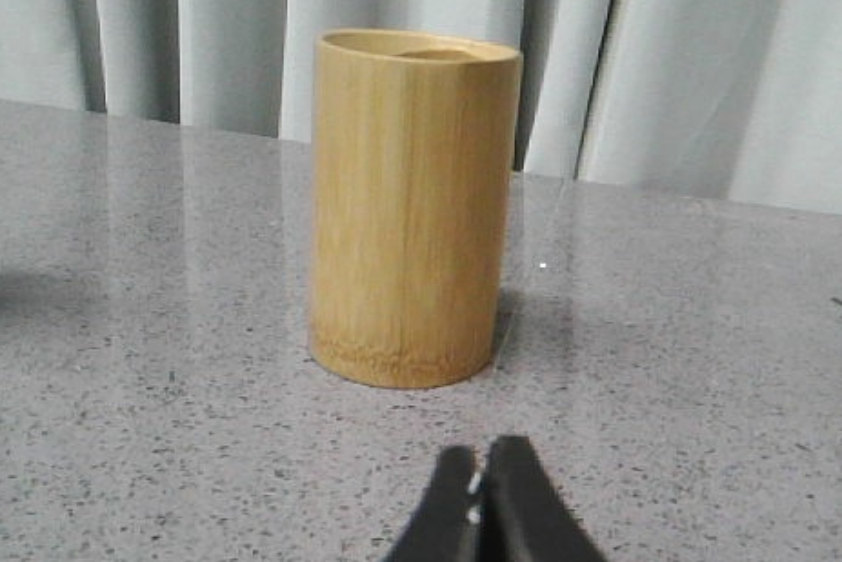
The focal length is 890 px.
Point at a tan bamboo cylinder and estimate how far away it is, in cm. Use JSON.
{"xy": [415, 108], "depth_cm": 31.1}
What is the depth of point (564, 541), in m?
0.087
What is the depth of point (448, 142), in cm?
31.8
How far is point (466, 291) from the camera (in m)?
0.347
